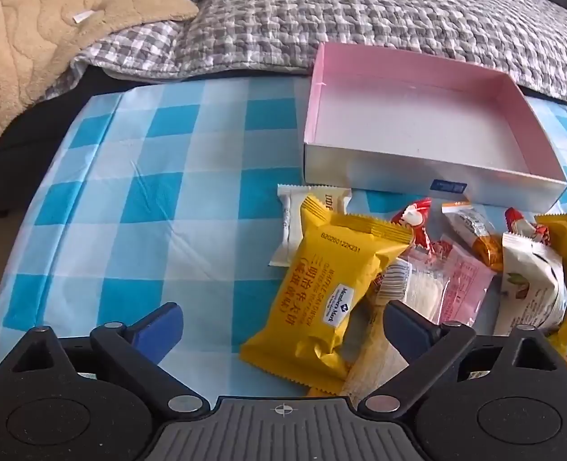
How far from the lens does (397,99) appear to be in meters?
0.37

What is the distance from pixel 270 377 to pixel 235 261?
95 millimetres

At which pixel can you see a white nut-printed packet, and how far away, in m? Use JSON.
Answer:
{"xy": [532, 282], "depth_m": 0.185}

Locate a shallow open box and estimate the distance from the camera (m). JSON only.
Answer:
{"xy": [428, 124], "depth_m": 0.345}

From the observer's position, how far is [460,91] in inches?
15.00

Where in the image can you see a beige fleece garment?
[14,30]

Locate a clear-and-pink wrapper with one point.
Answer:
(446,282)

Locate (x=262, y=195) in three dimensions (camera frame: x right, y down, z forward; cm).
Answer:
(-1.9, -3.1, 30.1)

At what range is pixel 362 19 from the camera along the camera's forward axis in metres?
0.39

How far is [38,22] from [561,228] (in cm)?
77.9

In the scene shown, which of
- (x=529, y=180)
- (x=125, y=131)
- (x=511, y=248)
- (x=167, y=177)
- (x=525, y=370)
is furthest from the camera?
(x=125, y=131)

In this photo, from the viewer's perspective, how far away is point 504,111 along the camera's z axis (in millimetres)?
354

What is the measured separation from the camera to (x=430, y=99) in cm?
37.1

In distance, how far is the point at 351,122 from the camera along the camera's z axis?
1.137ft

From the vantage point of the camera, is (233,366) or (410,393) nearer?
(410,393)

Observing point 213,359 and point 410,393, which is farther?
point 213,359

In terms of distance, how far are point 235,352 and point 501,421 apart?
0.20 metres

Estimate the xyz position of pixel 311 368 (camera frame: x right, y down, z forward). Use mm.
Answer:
(17, 87, 199)

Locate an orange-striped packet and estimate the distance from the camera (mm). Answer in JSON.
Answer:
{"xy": [473, 232], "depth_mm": 232}

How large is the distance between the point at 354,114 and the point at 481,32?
274 mm

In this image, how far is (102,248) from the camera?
0.27m

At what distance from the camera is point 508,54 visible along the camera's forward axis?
0.37 metres

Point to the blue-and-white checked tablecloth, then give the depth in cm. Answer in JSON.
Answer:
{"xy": [140, 201], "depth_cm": 30.2}
